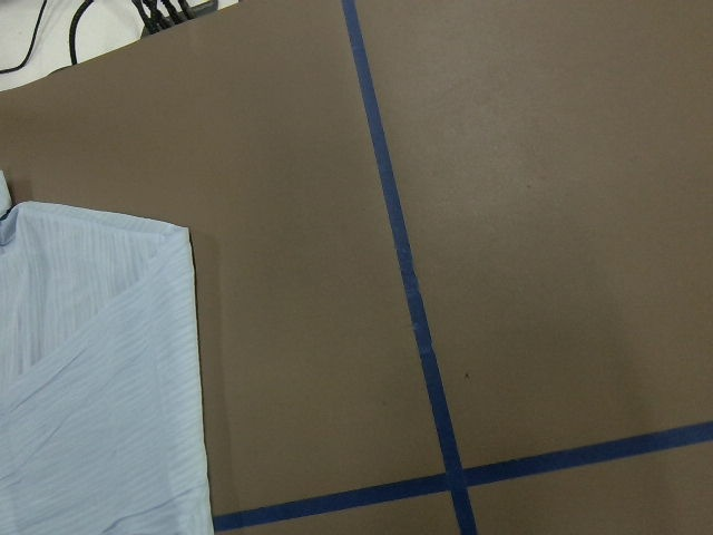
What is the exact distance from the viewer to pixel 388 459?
0.32m

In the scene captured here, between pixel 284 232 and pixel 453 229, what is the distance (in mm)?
122

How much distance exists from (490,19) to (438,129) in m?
0.10

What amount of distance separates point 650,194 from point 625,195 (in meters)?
0.01

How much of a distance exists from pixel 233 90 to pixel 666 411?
0.38 meters

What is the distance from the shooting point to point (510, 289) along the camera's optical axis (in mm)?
326

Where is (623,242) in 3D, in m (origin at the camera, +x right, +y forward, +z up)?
(0.163, 0.317, 0.014)

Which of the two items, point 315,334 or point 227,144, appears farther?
point 227,144

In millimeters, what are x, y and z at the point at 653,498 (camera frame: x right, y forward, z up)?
(161, 279, -127)

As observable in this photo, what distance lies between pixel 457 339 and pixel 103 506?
0.26 m

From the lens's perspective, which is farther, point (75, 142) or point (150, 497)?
point (75, 142)

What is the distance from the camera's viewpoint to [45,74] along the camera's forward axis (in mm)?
626

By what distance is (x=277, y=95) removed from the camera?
40.8cm

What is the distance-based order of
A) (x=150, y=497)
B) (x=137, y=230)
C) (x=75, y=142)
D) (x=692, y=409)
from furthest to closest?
(x=75, y=142) > (x=137, y=230) > (x=150, y=497) > (x=692, y=409)

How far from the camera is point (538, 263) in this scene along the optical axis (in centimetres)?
32.6

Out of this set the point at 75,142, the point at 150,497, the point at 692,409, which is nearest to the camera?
the point at 692,409

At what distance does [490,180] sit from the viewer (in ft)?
1.14

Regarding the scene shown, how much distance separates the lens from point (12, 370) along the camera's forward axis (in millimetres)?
400

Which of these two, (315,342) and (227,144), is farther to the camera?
(227,144)

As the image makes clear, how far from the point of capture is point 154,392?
35.9 cm

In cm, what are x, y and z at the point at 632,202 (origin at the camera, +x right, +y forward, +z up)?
(17.1, 32.2, 4.0)

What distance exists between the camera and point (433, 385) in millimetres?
322

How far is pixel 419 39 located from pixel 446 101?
0.192 ft
